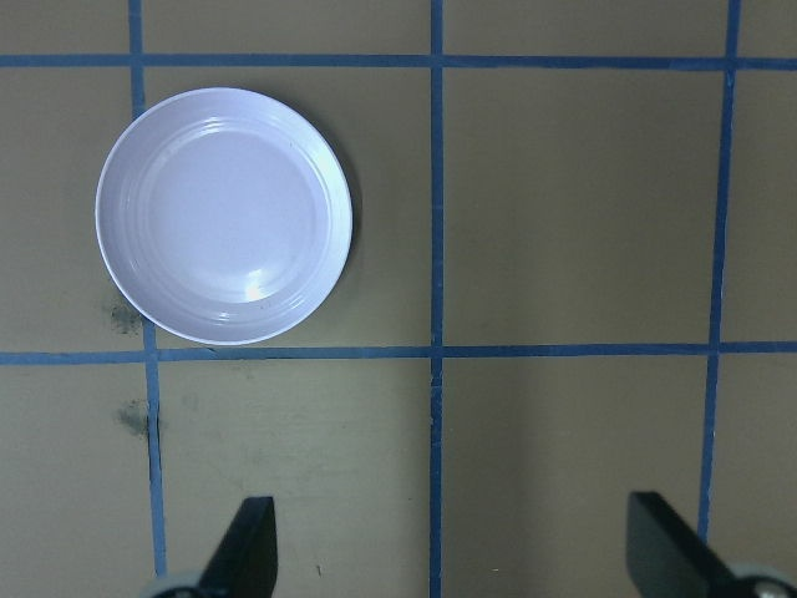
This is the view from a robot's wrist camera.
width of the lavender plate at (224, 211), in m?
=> Approximately 0.199m
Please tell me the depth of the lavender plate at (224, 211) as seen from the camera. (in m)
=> Approximately 0.471m
